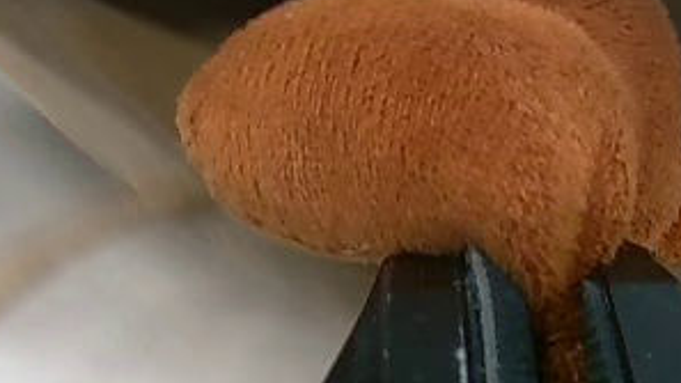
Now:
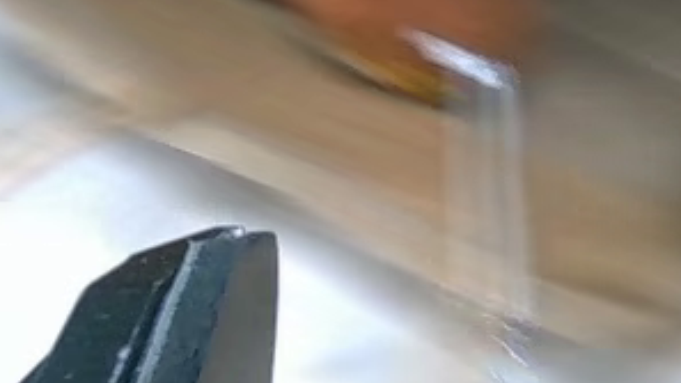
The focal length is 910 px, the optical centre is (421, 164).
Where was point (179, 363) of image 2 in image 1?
on the gripper
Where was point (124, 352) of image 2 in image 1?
on the gripper
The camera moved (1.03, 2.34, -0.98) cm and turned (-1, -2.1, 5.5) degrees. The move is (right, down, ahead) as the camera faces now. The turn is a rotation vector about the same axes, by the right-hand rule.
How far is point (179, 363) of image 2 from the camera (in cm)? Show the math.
In image 1: it moves with the camera, so can't triangulate
Depth by eye ≈ 6.8 cm
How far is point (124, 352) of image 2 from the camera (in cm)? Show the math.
In image 1: it moves with the camera, so can't triangulate
Depth by eye ≈ 6.8 cm
